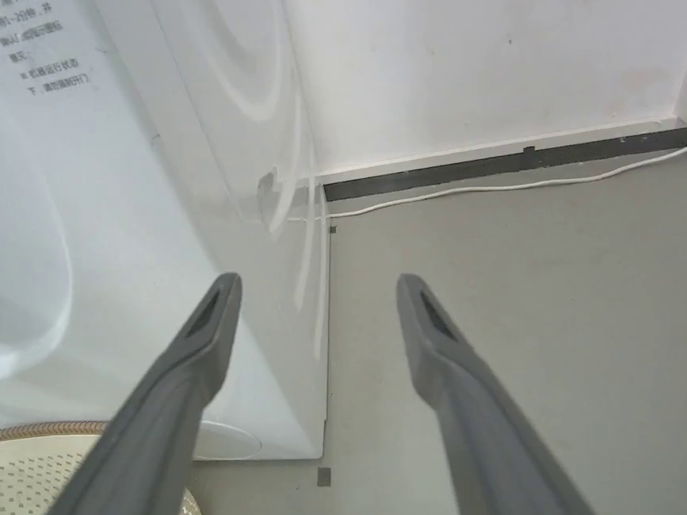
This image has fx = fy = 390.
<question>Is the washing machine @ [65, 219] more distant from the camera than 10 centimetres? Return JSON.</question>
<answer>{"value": true}</answer>
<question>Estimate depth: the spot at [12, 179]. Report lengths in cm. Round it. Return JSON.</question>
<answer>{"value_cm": 20}</answer>
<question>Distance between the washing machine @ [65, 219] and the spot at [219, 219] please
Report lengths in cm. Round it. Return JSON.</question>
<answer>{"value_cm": 8}</answer>
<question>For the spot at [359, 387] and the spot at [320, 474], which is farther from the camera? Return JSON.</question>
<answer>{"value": "spot at [359, 387]"}</answer>
